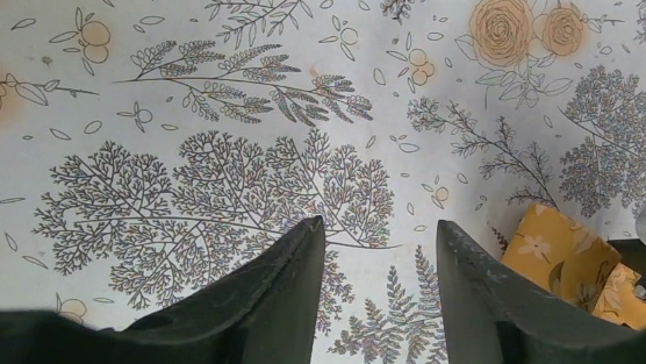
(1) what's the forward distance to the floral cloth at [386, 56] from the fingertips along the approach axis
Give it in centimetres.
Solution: 11.7 cm.
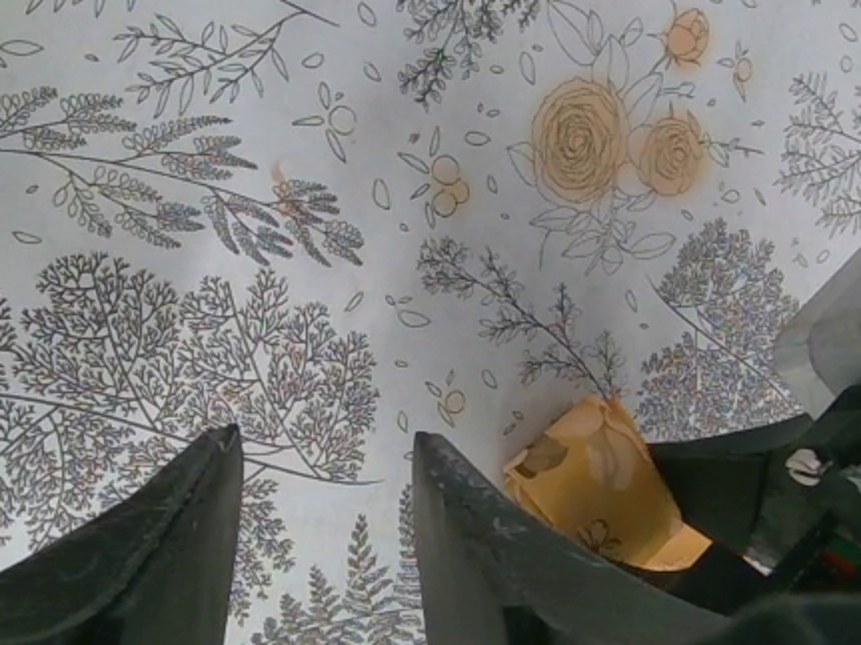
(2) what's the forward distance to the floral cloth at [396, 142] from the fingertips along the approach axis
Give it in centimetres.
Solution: 12.1 cm.
